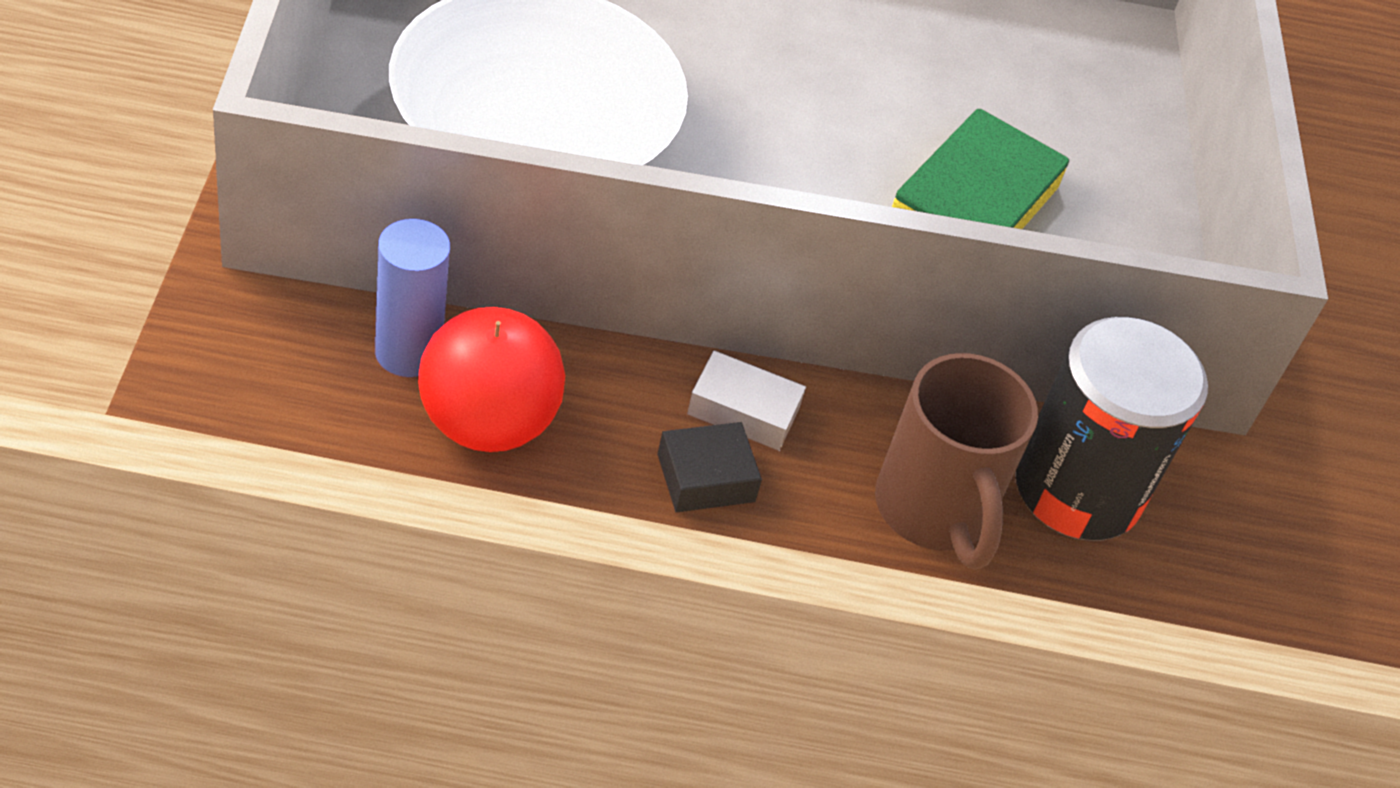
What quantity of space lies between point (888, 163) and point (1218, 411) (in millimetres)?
264

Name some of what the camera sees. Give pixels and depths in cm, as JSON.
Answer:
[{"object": "block", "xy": [746, 399], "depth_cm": 105.3}, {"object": "sponge", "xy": [985, 175], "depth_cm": 118.5}]

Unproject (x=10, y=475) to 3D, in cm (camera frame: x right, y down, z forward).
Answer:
(-22.5, 2.7, 62.2)

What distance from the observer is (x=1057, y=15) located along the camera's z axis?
1.340 meters

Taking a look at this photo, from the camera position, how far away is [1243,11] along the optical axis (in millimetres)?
1208

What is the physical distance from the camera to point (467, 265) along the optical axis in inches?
41.85

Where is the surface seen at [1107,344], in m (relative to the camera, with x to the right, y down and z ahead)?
(0.213, -0.026, 0.995)

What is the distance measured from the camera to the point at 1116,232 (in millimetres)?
1208

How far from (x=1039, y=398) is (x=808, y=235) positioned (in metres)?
0.186

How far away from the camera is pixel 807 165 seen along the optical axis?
1.203 meters

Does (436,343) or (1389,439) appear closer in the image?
(436,343)

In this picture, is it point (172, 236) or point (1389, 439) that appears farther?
point (172, 236)

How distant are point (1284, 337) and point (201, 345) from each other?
1.953 feet

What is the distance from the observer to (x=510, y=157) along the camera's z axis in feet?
3.282

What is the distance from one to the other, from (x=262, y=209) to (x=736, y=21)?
386 millimetres

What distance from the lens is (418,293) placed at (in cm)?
99.9

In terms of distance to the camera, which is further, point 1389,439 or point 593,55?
point 593,55

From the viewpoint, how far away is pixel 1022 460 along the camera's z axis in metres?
1.056
